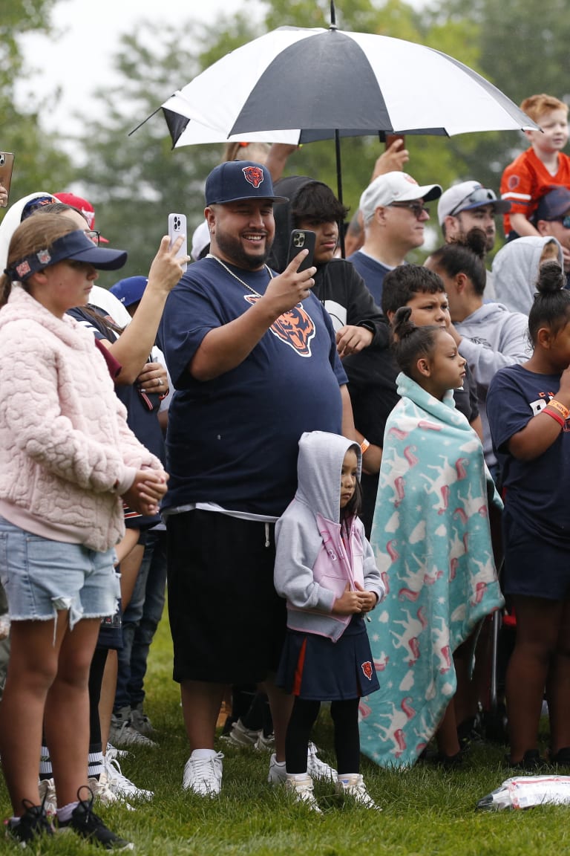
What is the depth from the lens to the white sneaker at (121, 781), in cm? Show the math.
Opposite edges: (103, 757), (151, 800)
True size across the view ≈ 25.0 cm
Size in pixels = sqrt((151 - 103)^2 + (800 - 757)^2) = 64 px
Focal length ≈ 2460 px
Distance = focal length * true size / size in pixels = 2460 * 25.0 / 64 = 960.9 cm
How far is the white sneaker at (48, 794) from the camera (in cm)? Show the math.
Opposite edges: (45, 778), (50, 815)
True size across the view ≈ 13.3 cm
Size in pixels = sqrt((50 - 45)^2 + (815 - 778)^2) = 37 px
Distance = focal length * true size / size in pixels = 2460 * 13.3 / 37 = 884.3 cm
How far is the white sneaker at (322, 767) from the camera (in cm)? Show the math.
Opposite edges: (308, 748), (336, 782)
True size across the view ≈ 18.4 cm
Size in pixels = sqrt((336 - 308)^2 + (782 - 748)^2) = 44 px
Distance = focal length * true size / size in pixels = 2460 * 18.4 / 44 = 1028.7 cm
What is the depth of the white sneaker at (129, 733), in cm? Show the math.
Opposite edges: (109, 741), (156, 743)
True size across the view ≈ 23.8 cm
Size in pixels = sqrt((156 - 109)^2 + (743 - 741)^2) = 47 px
Distance = focal length * true size / size in pixels = 2460 * 23.8 / 47 = 1245.7 cm
